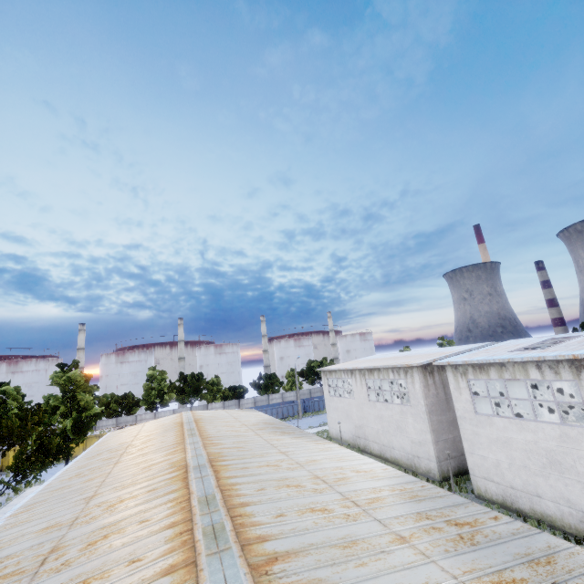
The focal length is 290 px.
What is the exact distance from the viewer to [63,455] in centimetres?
1912

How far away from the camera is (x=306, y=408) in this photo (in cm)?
5434

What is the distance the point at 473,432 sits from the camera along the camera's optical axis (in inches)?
702

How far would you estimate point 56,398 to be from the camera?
26.2 m

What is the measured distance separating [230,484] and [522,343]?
68.1 ft

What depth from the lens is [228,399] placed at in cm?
5794

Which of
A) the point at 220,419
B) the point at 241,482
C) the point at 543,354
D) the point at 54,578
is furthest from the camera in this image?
the point at 220,419

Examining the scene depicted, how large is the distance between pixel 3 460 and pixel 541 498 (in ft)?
181

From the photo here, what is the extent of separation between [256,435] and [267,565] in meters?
12.0

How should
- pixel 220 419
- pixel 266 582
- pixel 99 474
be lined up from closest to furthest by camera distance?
pixel 266 582, pixel 99 474, pixel 220 419

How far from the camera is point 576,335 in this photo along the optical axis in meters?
18.3

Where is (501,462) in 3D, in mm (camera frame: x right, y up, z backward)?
(11677, -9489, -16281)

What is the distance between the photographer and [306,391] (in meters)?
60.6

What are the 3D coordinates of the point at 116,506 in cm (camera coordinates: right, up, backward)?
(-532, -651, -884)

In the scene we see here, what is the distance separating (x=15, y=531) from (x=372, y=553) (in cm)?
1054

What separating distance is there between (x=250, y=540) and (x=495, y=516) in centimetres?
579

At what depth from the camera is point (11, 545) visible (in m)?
7.88

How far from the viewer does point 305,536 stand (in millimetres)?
6086

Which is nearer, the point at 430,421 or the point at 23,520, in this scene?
the point at 23,520

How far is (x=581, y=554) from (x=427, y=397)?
1704 centimetres

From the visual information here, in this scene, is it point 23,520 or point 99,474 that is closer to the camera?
point 23,520

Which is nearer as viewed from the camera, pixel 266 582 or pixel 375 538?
pixel 266 582

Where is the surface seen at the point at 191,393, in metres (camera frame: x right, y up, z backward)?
(-18.60, -18.77, -53.88)
